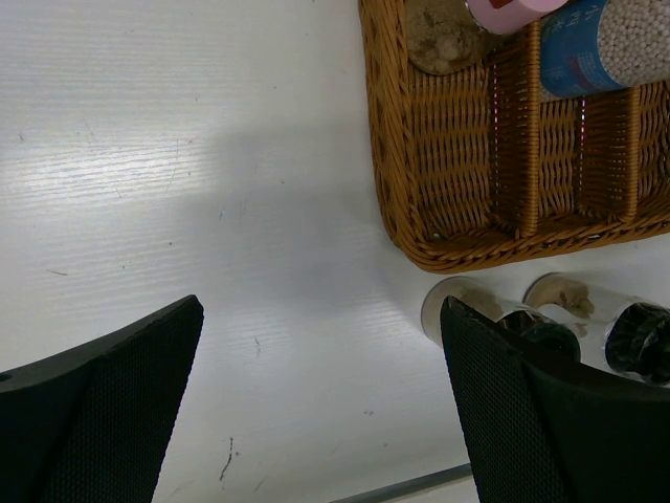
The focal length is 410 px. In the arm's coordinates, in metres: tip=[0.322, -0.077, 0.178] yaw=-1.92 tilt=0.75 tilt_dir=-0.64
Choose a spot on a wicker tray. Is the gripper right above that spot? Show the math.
Wicker tray: at (492, 177)
Spot straight below the gripper: (269, 240)
Error right in the picture ≈ 0.179 m
Error up in the picture ≈ 0.049 m
Picture right, in the arm's axes = (cos(yaw), sin(yaw)) = (cos(-1.92), sin(-1.92)) = (-0.342, -0.940)
Picture up, in the arm's axes = (-sin(yaw), cos(yaw)) = (0.940, -0.342)
Move = error right × picture right + error up × picture up = 0.179 × (-0.342, -0.940) + 0.049 × (0.940, -0.342) = (-0.015, -0.185) m
Goal = tip + move = (0.322, -0.077) + (-0.015, -0.185) = (0.307, -0.262) m
Distance to move = √((-0.015)² + (-0.185)²) = 0.186 m
Lined up (within 0.02 m)? 0.186 ≥ 0.02, so no
